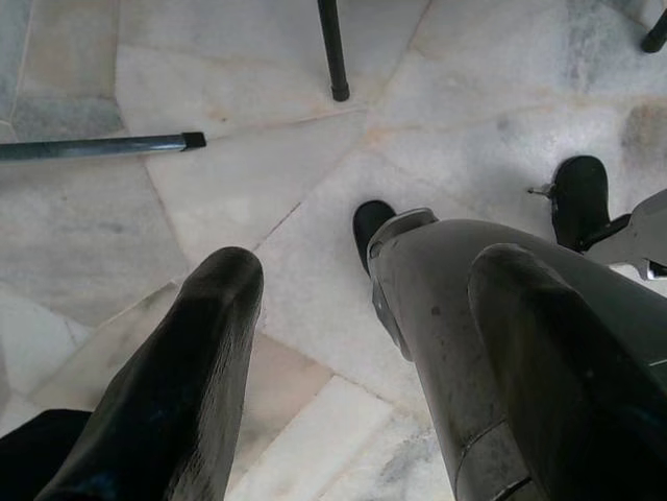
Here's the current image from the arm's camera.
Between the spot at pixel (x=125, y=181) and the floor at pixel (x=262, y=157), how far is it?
Best guess: 20.2 cm.
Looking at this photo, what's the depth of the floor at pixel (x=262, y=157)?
Looks like 58.0 cm.
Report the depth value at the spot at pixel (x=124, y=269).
Roughly 60.9 cm from the viewpoint.
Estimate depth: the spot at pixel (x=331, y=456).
The camera is 64.0 cm from the spot at pixel (x=331, y=456).
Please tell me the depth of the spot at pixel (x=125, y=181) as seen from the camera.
Looks like 59.2 cm.
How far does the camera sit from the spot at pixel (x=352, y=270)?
59.8 cm.
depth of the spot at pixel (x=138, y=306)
It's roughly 61.6 cm from the lens.
